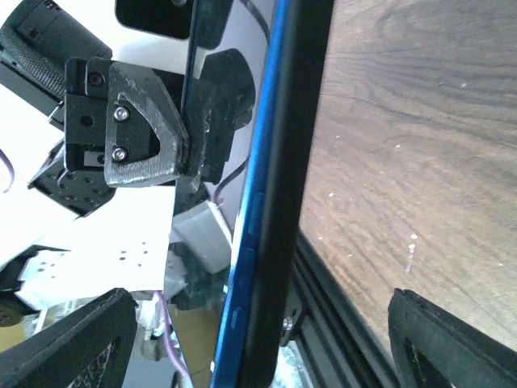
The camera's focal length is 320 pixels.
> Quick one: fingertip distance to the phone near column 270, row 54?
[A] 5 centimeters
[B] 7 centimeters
B
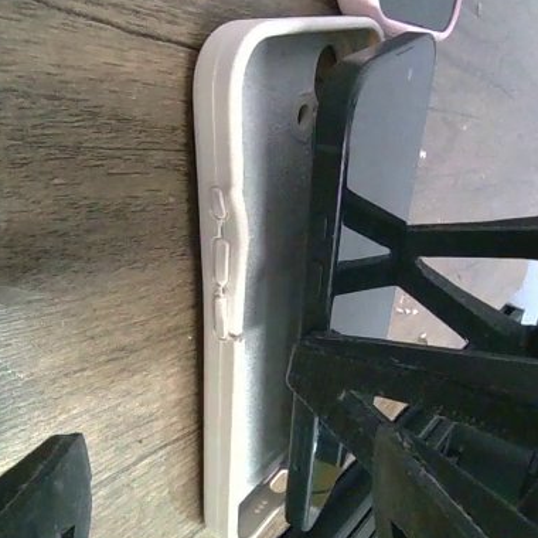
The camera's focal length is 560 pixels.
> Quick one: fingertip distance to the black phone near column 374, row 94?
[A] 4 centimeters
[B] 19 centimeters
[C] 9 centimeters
C
